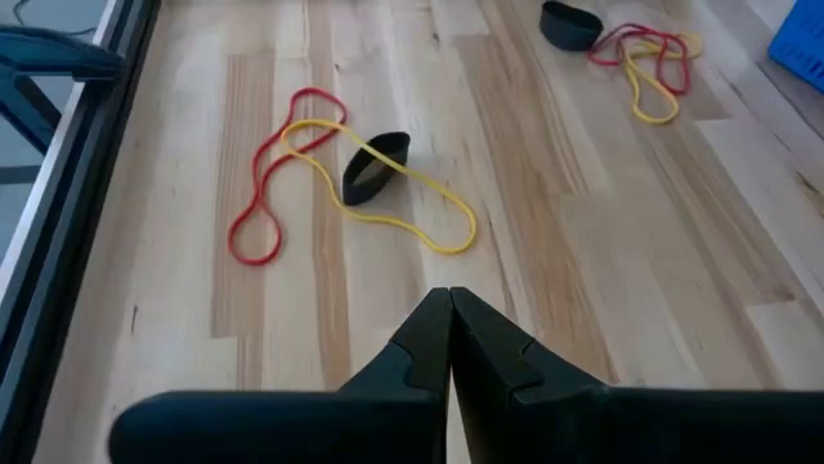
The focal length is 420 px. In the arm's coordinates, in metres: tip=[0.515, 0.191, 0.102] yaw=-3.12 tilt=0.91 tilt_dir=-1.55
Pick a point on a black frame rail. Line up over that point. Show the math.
Black frame rail: pixel (39, 297)
Spot straight below the gripper: (435, 396)
Error right in the image: about -0.191 m
Error up in the image: about 0.038 m
Image right, in the arm's axes = (cos(yaw), sin(yaw)) = (cos(-3.12), sin(-3.12)) = (-1.000, -0.022)
Image up, in the arm's axes = (-sin(yaw), cos(yaw)) = (0.022, -1.000)
Move = error right * image right + error up * image up = -0.191 * (-1.000, -0.022) + 0.038 * (0.022, -1.000) = (0.192, -0.034) m
New position = tip + move = (0.515, 0.191) + (0.192, -0.034) = (0.707, 0.157) m
Length of the move = sqrt(0.192^2 + (-0.034)^2) = 0.195 m
Lined up before the move (within 0.02 m)? 0.195 >= 0.02, so no
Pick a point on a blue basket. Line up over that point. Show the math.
Blue basket: pixel (796, 47)
Spot straight below the gripper: (435, 396)
Error right in the image: about 0.294 m
Error up in the image: about 0.262 m
Image right, in the arm's axes = (cos(yaw), sin(yaw)) = (cos(-3.12), sin(-3.12)) = (-1.000, -0.022)
Image up, in the arm's axes = (-sin(yaw), cos(yaw)) = (0.022, -1.000)
Move = error right * image right + error up * image up = 0.294 * (-1.000, -0.022) + 0.262 * (0.022, -1.000) = (-0.288, -0.268) m
New position = tip + move = (0.515, 0.191) + (-0.288, -0.268) = (0.227, -0.077) m
Length of the move = sqrt((-0.288)^2 + (-0.268)^2) = 0.393 m
Lined up before the move (within 0.02 m)? 0.393 >= 0.02, so no
